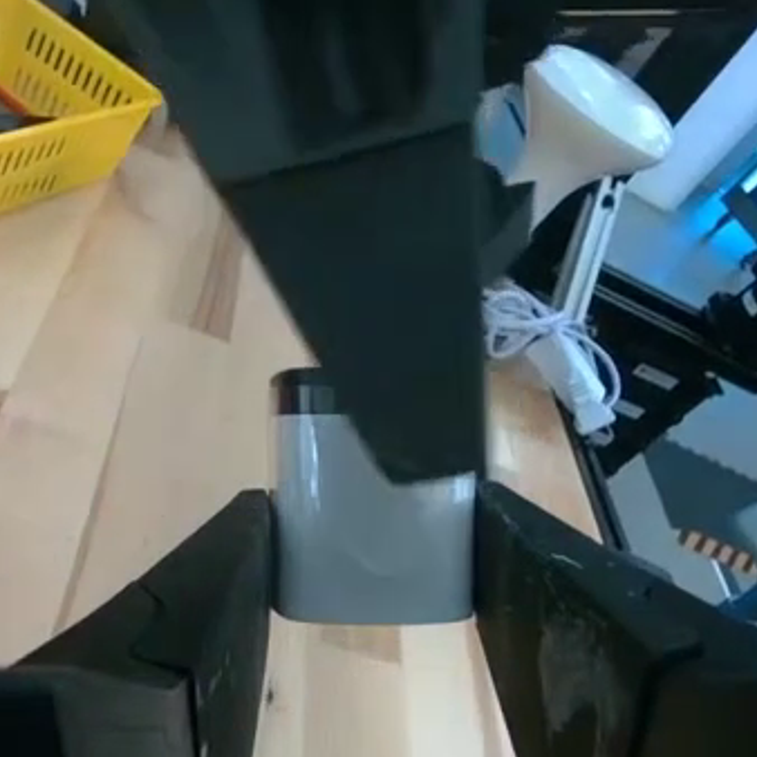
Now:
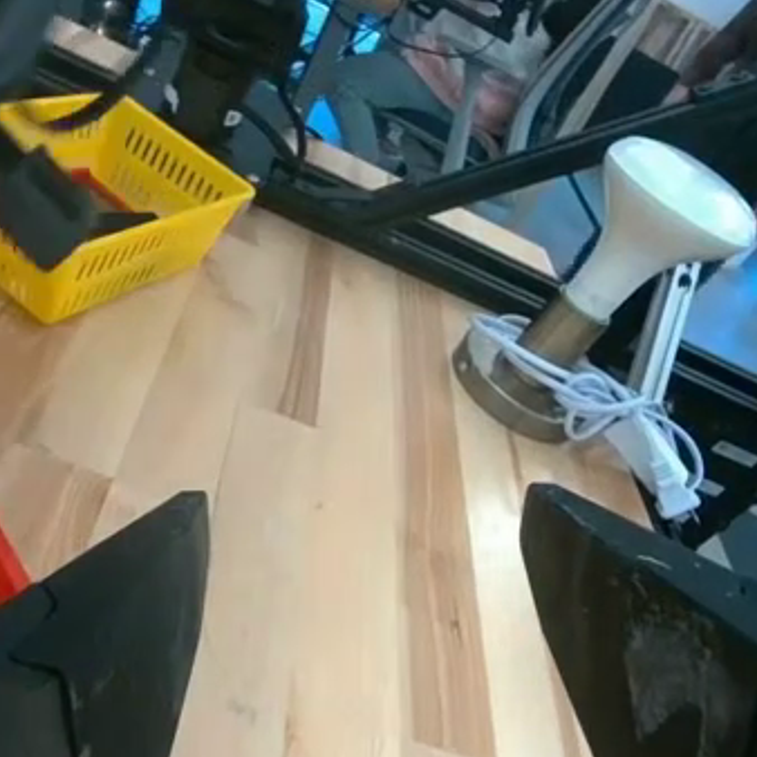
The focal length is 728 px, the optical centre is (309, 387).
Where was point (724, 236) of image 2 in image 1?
[642, 146]
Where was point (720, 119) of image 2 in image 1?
[645, 33]
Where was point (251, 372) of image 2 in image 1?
[163, 287]
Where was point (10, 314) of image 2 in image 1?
out of view
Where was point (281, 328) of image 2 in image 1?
[196, 243]
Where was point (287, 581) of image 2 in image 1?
[194, 492]
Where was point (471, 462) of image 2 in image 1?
hidden
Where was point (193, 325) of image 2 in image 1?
[101, 238]
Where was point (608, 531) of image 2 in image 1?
on the gripper
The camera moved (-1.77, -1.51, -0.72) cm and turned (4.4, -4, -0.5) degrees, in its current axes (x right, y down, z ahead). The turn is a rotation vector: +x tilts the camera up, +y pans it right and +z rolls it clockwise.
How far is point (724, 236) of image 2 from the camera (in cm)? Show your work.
Match in image 1: (642, 146)
Lens distortion: small
With the camera's turn undone = (642, 146) rotated by (-4.4, 4, 0.5) degrees = (699, 203)
Parallax in y = 203 - 236 = -33 px
Pixels from centre = 203 - 387 = -184 px
Depth = (focal length * move down - pixels from centre * move ahead) / parallax = (728 * (-1.51) - (-184) * (-0.72)) / (-33) = (-1099.28 - 132.48) / (-33) = -1231.76 / (-33) = 37.3 cm
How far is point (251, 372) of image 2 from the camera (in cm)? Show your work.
Match in image 1: (163, 287)
Lens distortion: small
With the camera's turn undone = (163, 287) rotated by (-4.4, 4, 0.5) degrees = (217, 343)
Parallax in x = 217 - 251 = -34 px
Pixels from centre = 217 - 309 = -92 px
Depth = (focal length * move right - pixels from centre * move ahead) / parallax = (728 * (-1.77) - (-92) * (-0.72)) / (-34) = (-1288.56 - 66.24) / (-34) = -1354.8 / (-34) = 39.8 cm
